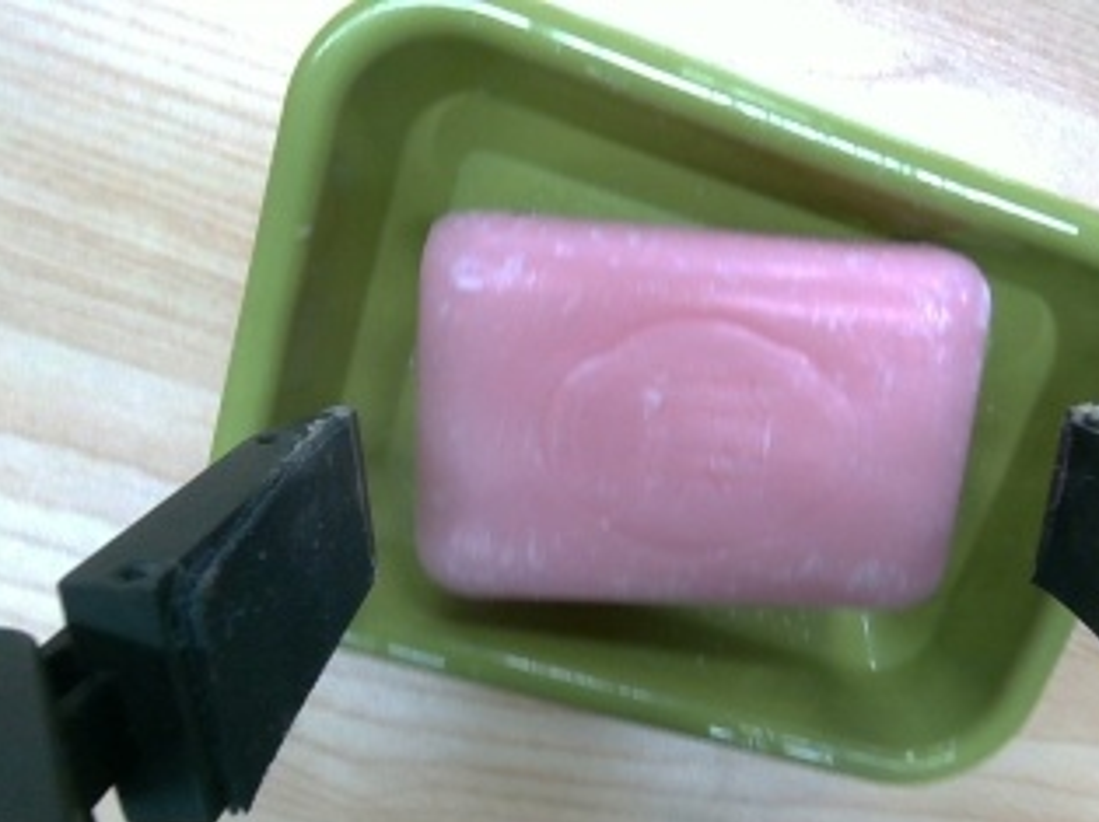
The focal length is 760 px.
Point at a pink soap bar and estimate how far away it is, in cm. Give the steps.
Pixel: (698, 390)
Edges: (691, 598), (707, 231)
Size in pixels = sqrt((707 - 691)**2 + (598 - 231)**2) = 367 px
Real size ~ 4.3 cm
Depth = focal length * real size / size in pixels = 760 * 4.3 / 367 = 8.9 cm
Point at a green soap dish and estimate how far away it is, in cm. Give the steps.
Pixel: (491, 106)
Edges: (570, 701), (787, 102)
Size in pixels = sqrt((787 - 570)**2 + (701 - 102)**2) = 637 px
Real size ~ 8.8 cm
Depth = focal length * real size / size in pixels = 760 * 8.8 / 637 = 10.5 cm
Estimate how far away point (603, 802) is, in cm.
15.6
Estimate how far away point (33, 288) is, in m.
0.129
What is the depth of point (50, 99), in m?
0.122
